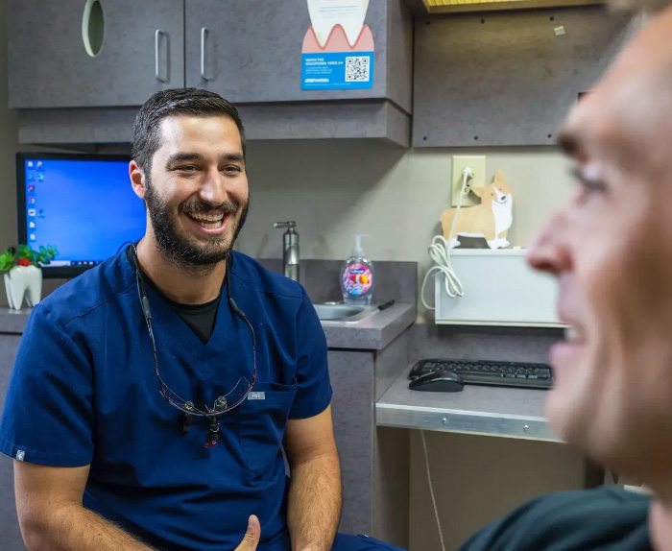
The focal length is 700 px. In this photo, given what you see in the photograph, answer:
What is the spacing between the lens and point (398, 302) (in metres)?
1.99

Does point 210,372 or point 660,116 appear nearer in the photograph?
point 660,116

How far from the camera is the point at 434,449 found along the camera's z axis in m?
2.08

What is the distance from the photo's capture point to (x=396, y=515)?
1.90m

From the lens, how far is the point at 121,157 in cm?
198

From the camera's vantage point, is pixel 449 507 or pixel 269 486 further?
pixel 449 507

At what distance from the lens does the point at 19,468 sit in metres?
1.11

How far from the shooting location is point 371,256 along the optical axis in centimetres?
204

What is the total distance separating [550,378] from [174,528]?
0.94 meters

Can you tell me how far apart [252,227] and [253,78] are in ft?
1.75

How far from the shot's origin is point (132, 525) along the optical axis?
1.15 metres

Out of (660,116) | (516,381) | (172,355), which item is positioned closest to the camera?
(660,116)

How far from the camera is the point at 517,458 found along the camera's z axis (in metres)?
2.02

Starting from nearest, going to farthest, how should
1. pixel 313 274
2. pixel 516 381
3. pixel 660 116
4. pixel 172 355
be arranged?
pixel 660 116 < pixel 172 355 < pixel 516 381 < pixel 313 274

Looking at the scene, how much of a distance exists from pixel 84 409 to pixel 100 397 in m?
0.03

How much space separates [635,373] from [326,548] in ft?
3.36

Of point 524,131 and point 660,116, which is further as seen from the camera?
point 524,131

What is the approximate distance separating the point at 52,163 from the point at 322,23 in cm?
83

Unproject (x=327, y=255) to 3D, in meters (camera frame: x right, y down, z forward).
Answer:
(-0.02, -0.06, 2.05)

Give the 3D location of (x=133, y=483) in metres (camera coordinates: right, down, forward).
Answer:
(-0.33, 0.34, 1.15)

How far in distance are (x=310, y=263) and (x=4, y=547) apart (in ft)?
3.52

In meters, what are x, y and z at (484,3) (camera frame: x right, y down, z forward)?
(0.37, -0.68, 1.76)

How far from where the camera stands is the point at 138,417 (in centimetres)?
115
